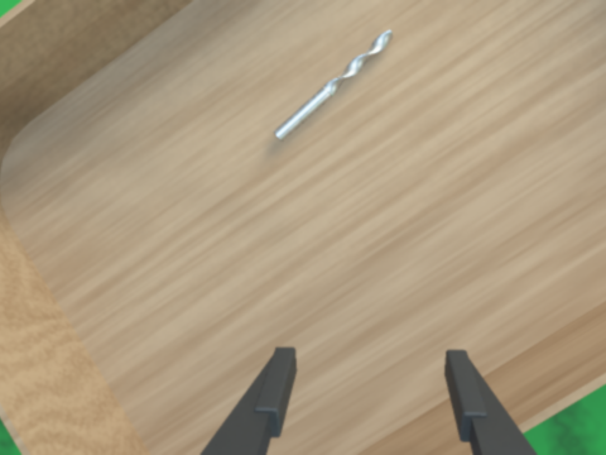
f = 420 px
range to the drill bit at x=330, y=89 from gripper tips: 10.7 cm
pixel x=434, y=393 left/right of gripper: right
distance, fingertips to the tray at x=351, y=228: 6.1 cm
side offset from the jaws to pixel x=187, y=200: 8.0 cm left
